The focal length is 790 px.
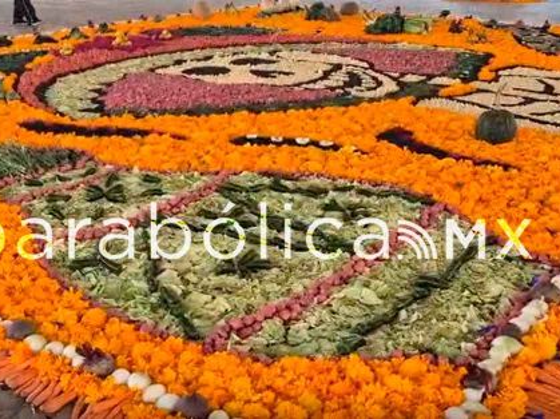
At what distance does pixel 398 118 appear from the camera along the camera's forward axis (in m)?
9.97

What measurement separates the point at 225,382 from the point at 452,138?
17.7ft

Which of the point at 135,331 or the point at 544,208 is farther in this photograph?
the point at 544,208

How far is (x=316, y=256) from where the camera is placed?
20.4 ft

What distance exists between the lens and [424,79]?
1252 centimetres

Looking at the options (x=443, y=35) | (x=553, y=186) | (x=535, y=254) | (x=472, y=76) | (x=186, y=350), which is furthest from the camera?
(x=443, y=35)

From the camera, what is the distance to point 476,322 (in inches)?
208

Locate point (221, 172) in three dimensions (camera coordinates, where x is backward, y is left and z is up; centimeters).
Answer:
(-797, 59, 37)

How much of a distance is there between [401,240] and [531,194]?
1.66 meters

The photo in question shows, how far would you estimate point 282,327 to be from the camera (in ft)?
17.2

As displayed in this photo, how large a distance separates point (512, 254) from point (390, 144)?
2815mm

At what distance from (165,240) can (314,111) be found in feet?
14.1

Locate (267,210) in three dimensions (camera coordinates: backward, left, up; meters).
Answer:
(-7.08, 0.11, -0.01)

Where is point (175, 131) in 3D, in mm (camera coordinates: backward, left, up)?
(-9367, 1239, 929)

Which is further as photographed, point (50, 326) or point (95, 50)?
point (95, 50)

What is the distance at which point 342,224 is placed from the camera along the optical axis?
6.82 m

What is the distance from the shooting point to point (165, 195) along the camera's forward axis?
7481 mm

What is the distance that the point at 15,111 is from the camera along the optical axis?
403 inches

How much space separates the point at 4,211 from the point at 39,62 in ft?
23.5

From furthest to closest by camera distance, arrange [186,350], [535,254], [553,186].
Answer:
[553,186] > [535,254] > [186,350]

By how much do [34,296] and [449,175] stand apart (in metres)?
4.20

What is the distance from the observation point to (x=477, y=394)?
446cm

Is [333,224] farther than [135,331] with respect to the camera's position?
Yes
